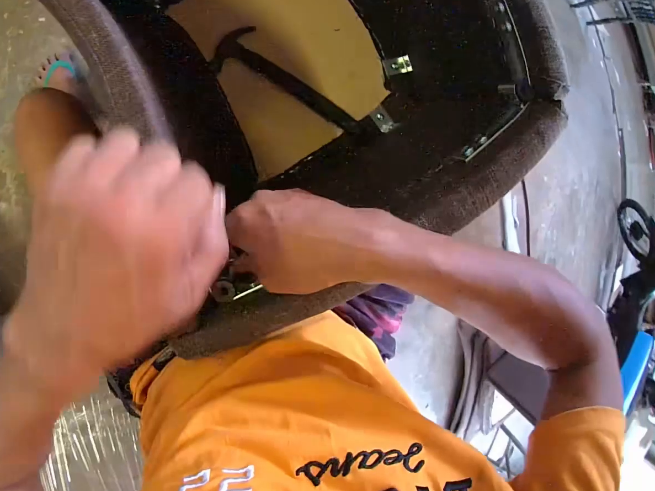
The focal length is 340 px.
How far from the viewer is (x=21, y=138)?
251 mm

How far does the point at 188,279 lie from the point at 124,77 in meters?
0.17

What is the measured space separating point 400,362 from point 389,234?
114.8 cm

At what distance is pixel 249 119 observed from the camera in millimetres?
542

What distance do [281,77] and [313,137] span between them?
118 millimetres

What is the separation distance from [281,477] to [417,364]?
1196 mm

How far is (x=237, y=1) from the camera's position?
0.46 m

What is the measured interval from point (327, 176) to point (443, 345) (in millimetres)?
977

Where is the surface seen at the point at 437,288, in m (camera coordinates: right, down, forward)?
(0.074, 0.027, 0.216)

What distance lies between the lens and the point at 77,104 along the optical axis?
0.919 ft

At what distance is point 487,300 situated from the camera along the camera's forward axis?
210 mm

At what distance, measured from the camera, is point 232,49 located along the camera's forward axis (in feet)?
1.63

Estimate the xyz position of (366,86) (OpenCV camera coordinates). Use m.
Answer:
(0.082, -0.275, 0.552)

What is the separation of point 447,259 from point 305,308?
12.5cm

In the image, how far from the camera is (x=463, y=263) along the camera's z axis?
0.712ft

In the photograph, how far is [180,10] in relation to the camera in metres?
0.46

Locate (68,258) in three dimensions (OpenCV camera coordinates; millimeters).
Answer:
(-100, 6, 105)

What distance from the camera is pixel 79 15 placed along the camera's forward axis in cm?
16.5
